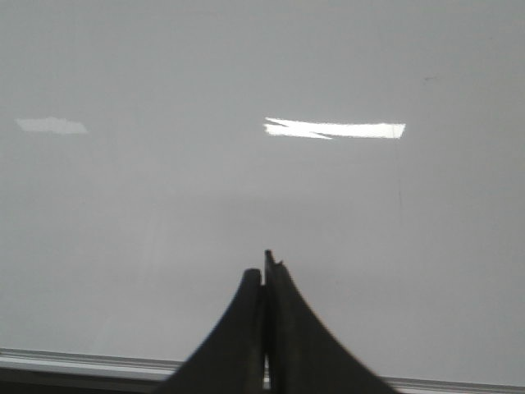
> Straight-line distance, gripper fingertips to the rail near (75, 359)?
32.9 cm
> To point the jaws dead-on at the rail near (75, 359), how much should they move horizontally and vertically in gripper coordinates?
left: 17.2 cm / down: 20.5 cm
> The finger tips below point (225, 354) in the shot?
no
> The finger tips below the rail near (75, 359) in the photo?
no
